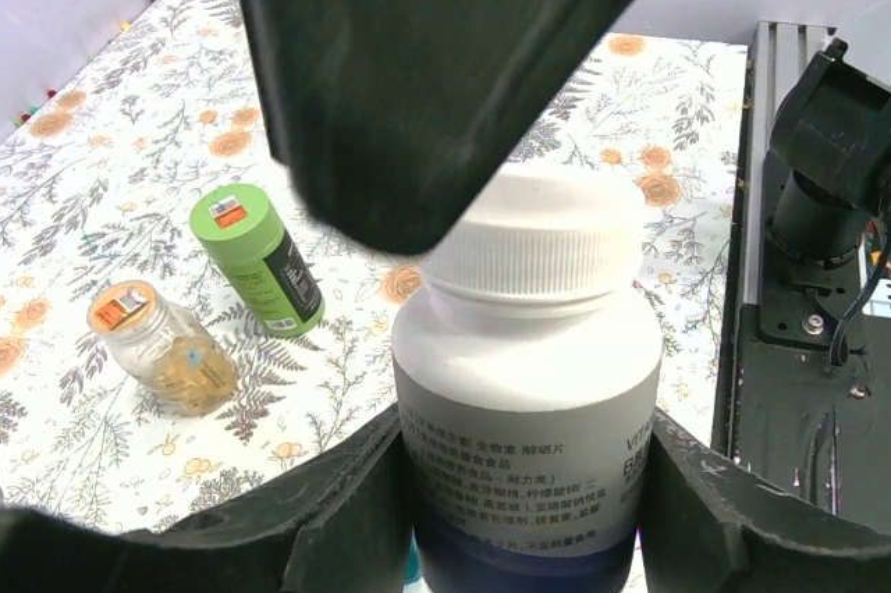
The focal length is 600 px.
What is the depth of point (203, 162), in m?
0.558
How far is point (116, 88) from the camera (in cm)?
63.2
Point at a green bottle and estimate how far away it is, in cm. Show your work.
Pixel: (261, 261)
Edges: (213, 190), (311, 329)
Span in the image = sqrt((311 - 213)^2 + (329 - 190)^2) = 170 px
Physical span ≈ 11.4 cm
Distance = focal length * physical span / span in the image = 600 * 11.4 / 170 = 40.2 cm
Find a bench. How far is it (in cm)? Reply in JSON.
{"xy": [81, 180], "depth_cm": 55.3}
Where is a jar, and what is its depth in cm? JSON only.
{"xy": [171, 350], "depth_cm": 36.3}
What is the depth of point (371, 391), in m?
0.414
